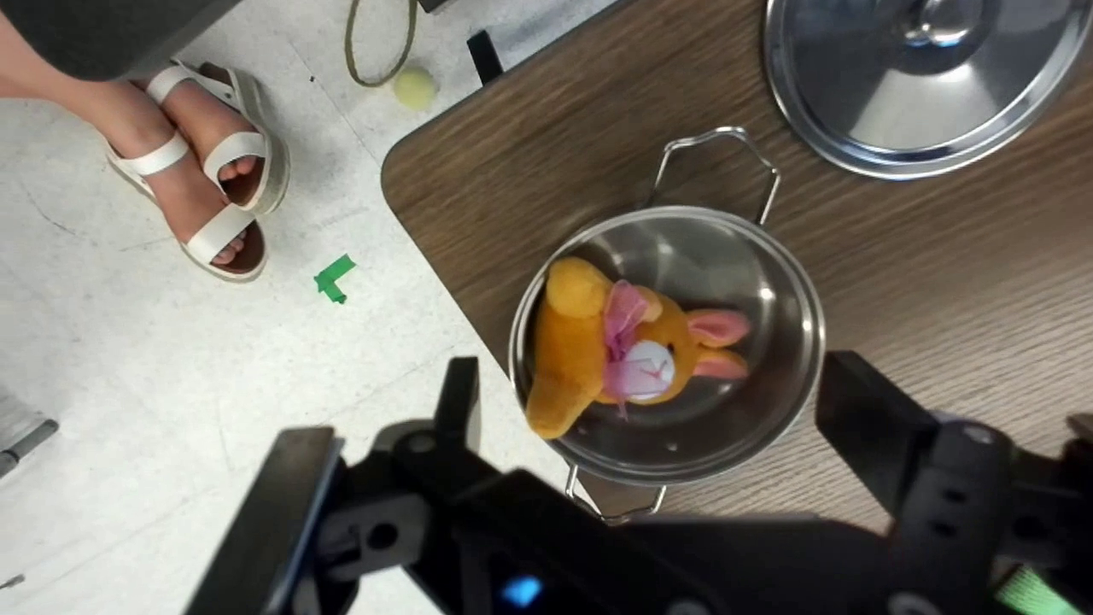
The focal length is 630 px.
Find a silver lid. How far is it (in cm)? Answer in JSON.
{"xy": [916, 79], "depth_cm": 18.2}
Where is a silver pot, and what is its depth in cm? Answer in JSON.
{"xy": [688, 250], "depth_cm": 19.3}
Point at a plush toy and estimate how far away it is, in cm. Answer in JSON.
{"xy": [624, 347], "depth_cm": 17.8}
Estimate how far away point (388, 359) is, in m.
1.02
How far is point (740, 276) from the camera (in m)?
0.19
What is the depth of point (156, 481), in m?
1.15
